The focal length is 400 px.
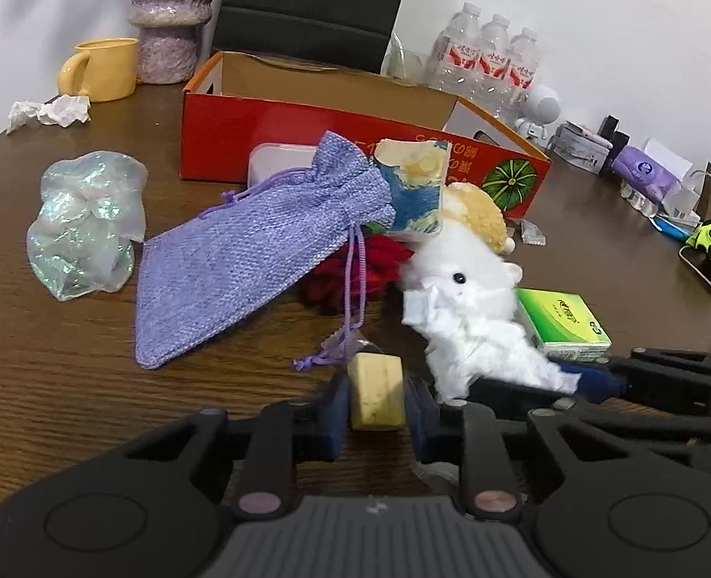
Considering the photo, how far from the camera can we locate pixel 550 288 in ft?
0.979

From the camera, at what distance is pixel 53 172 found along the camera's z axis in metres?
0.158

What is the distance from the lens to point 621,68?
662 millimetres

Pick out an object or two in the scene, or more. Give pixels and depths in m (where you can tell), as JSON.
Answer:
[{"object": "brown bench", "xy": [46, 356], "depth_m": 0.147}, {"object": "lilac drawstring pouch", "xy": [256, 248], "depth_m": 0.167}, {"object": "red cardboard box", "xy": [326, 125]}, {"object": "small pale-yellow block", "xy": [374, 391], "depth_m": 0.161}, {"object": "iridescent plastic bag", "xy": [84, 227], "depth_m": 0.165}]

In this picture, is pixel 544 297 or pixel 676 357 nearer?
pixel 676 357

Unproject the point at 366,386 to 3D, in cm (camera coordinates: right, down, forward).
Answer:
(0.4, 4.0, 16.2)

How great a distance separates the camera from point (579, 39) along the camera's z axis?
622 millimetres

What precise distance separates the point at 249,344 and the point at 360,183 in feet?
0.305

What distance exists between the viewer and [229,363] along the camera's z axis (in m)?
0.177

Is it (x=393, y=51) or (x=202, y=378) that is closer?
(x=202, y=378)

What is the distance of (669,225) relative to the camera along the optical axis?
1.899ft

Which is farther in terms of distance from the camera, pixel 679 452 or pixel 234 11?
pixel 234 11

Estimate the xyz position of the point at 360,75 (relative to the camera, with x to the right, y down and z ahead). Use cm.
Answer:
(0.4, -27.4, 46.6)

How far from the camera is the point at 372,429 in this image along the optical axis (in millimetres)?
159

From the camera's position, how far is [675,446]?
0.282 ft

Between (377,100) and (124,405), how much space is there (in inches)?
18.76

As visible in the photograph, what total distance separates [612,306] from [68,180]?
406 millimetres

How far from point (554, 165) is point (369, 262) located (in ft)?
2.078
